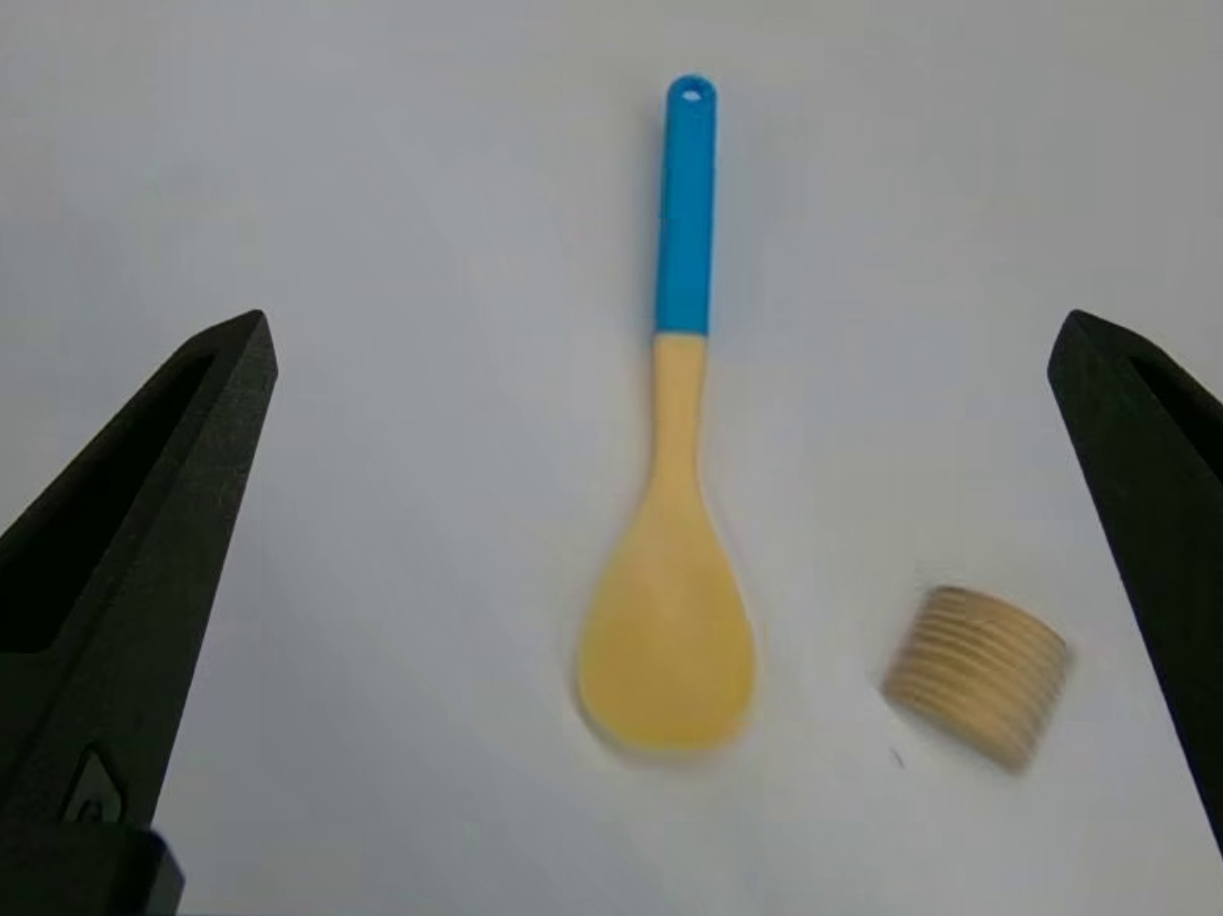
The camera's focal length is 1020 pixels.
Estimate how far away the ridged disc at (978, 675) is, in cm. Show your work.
True size: about 3.4 cm
Endpoints: (946, 734), (1016, 606)
Apparent size = sqrt((1016 - 946)^2 + (734 - 606)^2) = 146 px
Distance = focal length * true size / apparent size = 1020 * 3.4 / 146 = 23.8 cm
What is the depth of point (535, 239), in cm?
29.6
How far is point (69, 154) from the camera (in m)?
0.307
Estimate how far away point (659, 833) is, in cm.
23.1
